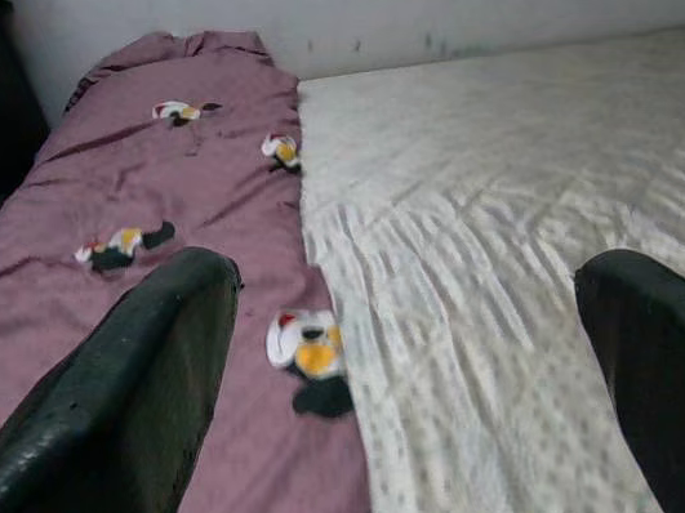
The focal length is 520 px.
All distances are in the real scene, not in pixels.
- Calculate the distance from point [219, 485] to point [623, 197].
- 58.7 centimetres.
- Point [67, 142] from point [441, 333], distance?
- 80.6 centimetres.
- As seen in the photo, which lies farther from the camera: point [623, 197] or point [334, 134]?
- Point [334, 134].
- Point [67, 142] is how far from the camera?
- 97.5 centimetres.
